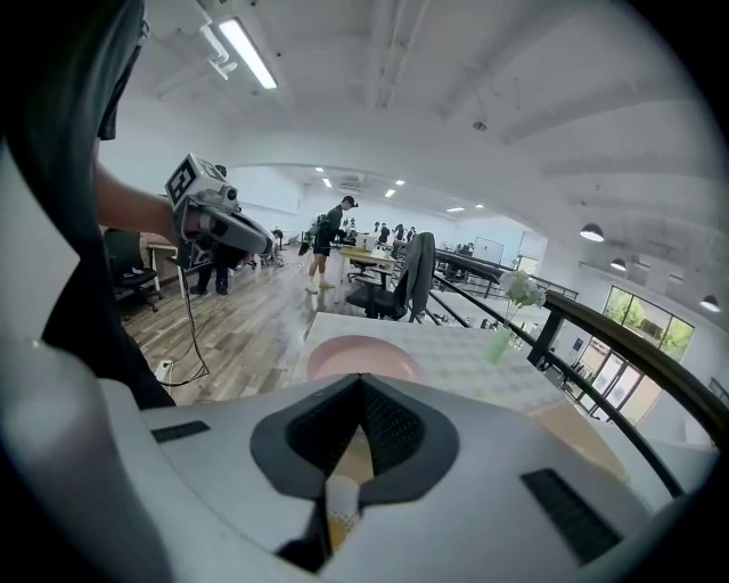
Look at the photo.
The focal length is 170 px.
lens-to-pink disc distance: 0.4 m
the spot at <443, 141> depth value: 2.4 m
